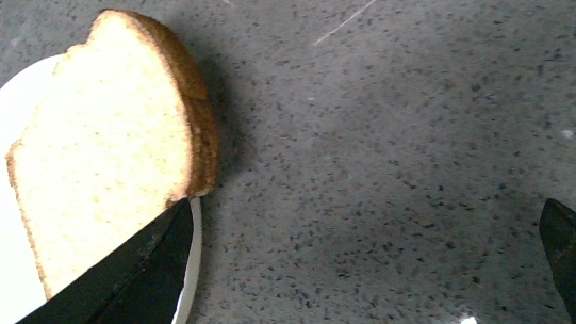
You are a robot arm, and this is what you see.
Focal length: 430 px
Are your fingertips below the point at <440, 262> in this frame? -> No
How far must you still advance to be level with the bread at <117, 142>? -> ~2.7 in
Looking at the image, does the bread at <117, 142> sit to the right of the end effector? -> No
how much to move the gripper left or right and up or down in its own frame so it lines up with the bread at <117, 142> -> 3.6 in to the left / 1.1 in down
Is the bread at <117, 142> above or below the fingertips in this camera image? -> Above
